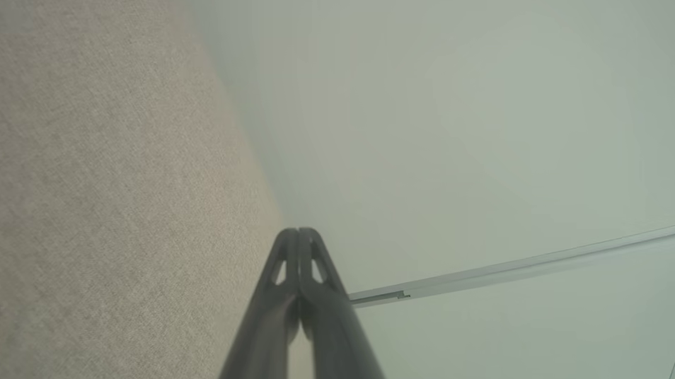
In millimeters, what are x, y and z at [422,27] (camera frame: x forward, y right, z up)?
(581, 136, 264)

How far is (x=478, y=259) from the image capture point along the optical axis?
787mm

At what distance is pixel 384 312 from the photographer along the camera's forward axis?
94.9 cm

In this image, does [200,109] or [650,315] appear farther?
[650,315]

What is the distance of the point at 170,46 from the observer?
27.1 centimetres

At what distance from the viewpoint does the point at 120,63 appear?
0.675 feet

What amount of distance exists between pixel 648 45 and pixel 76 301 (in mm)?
792

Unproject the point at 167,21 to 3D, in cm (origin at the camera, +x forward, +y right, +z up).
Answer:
(27.7, -14.2, 14.1)

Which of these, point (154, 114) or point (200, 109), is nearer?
point (154, 114)

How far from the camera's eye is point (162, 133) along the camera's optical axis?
0.230 metres

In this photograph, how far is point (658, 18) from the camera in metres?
0.555

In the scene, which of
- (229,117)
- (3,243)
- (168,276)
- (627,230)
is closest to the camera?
(3,243)

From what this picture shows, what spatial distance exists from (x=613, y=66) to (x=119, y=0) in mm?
699

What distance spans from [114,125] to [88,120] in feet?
0.057

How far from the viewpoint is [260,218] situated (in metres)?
0.361

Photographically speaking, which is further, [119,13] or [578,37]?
[578,37]

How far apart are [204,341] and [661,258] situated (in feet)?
2.975

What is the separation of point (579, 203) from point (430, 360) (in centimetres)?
59.2

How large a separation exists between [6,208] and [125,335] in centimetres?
8.1

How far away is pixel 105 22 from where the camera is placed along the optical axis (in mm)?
200

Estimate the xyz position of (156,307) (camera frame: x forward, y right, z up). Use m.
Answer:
(0.186, -0.102, -0.066)

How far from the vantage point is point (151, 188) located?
0.674 ft

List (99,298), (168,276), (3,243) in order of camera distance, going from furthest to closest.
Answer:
(168,276)
(99,298)
(3,243)
